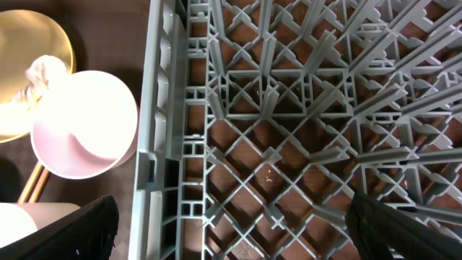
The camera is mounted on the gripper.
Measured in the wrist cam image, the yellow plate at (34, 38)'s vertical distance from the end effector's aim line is 5.1 centimetres up.
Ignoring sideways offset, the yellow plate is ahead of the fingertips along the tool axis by 27.4 centimetres.
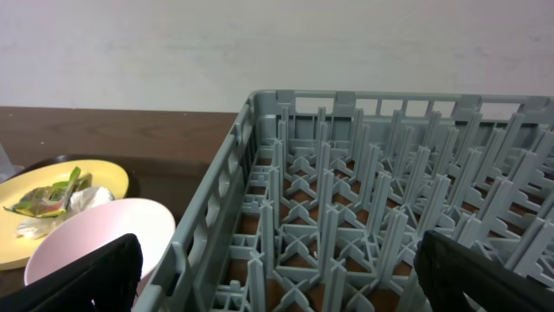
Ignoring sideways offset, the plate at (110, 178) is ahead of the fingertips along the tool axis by 27.2 centimetres.
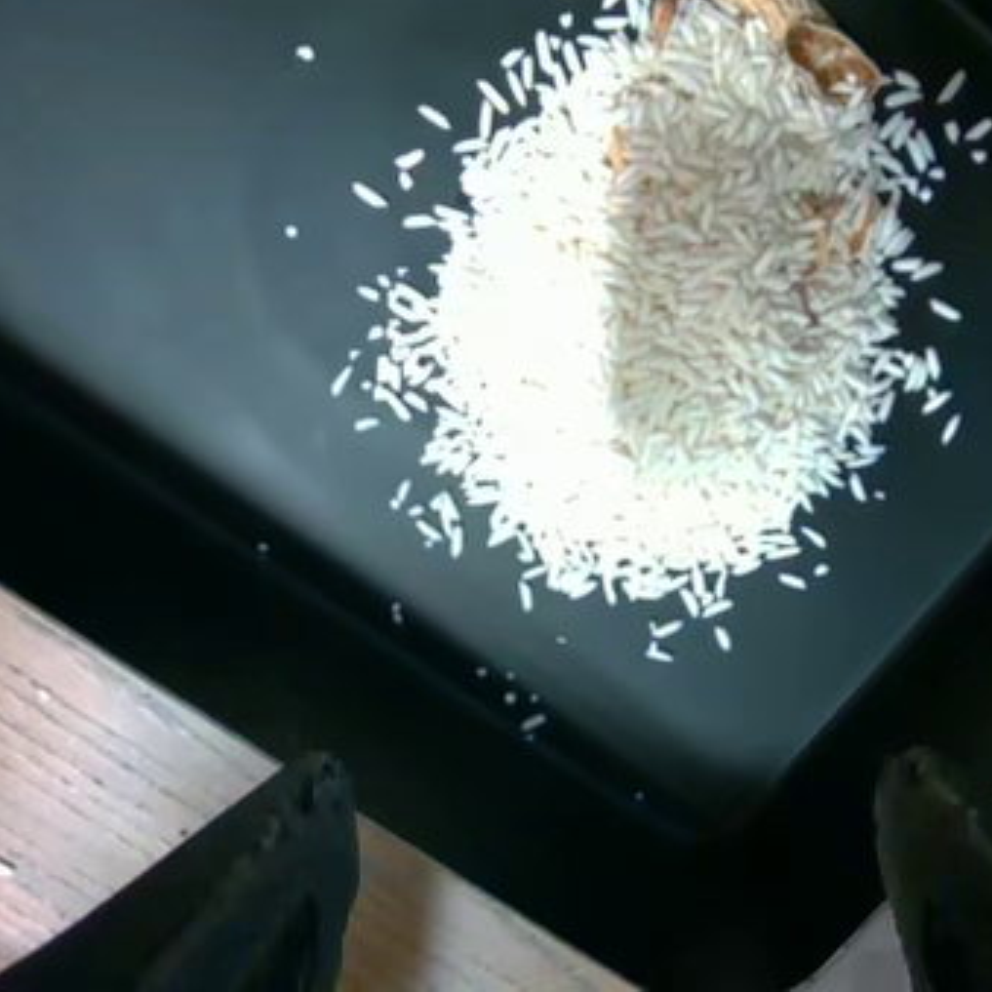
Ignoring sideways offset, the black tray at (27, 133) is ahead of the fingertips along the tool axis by 11.5 centimetres.
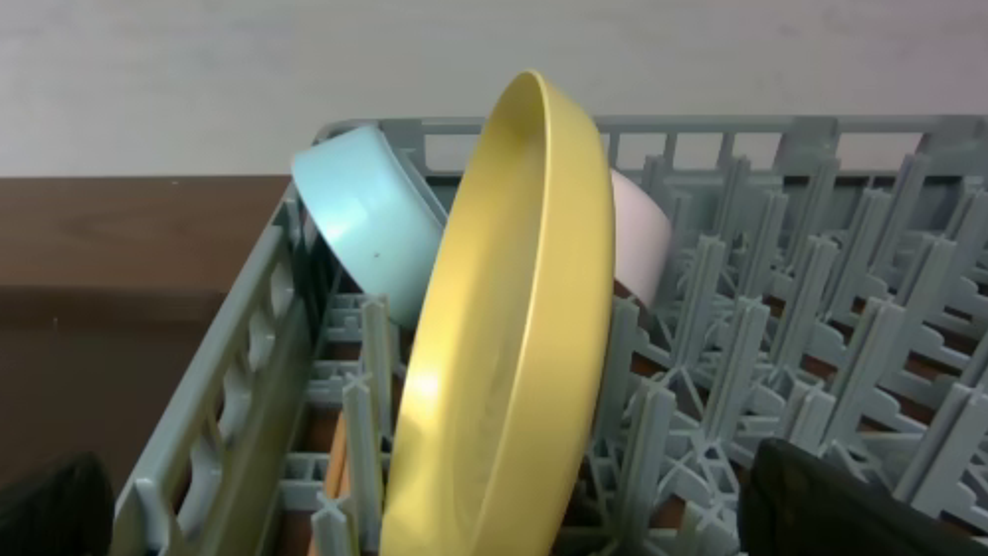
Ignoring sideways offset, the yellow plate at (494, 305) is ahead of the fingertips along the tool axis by 15.5 centimetres.
